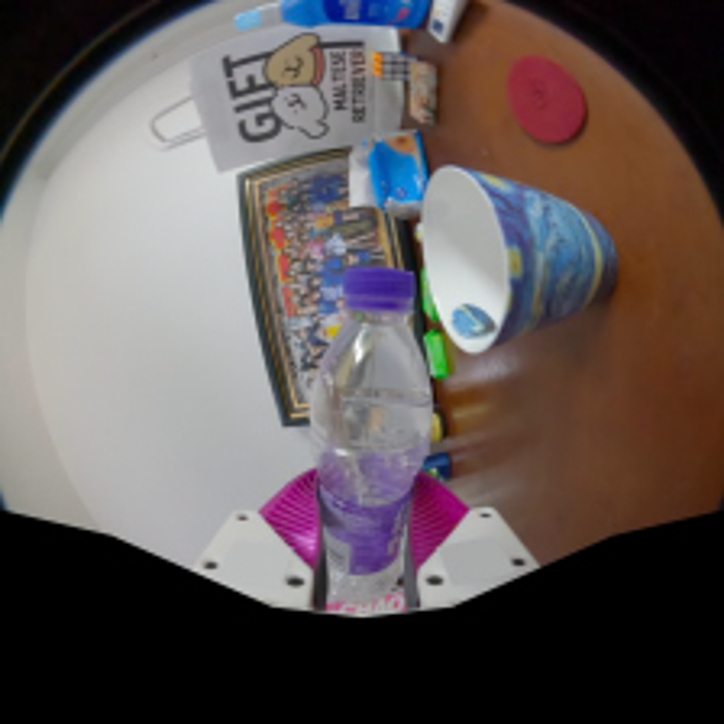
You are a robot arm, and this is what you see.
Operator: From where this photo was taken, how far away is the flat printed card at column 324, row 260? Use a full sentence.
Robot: Looking through the camera, the flat printed card at column 324, row 260 is about 0.55 meters away.
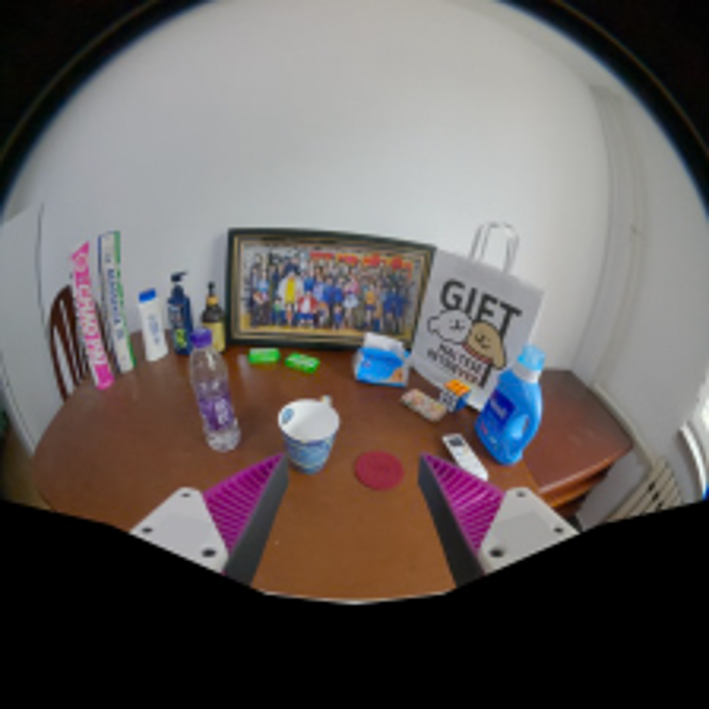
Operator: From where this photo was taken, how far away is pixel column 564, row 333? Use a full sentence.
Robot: Looking through the camera, pixel column 564, row 333 is about 1.06 meters away.
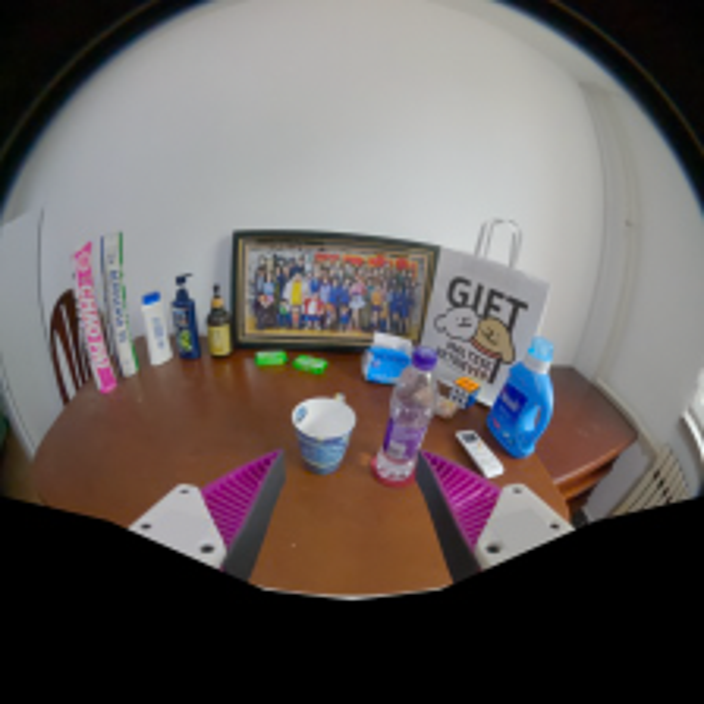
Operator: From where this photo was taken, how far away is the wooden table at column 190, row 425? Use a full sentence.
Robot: Looking through the camera, the wooden table at column 190, row 425 is about 0.47 meters away.
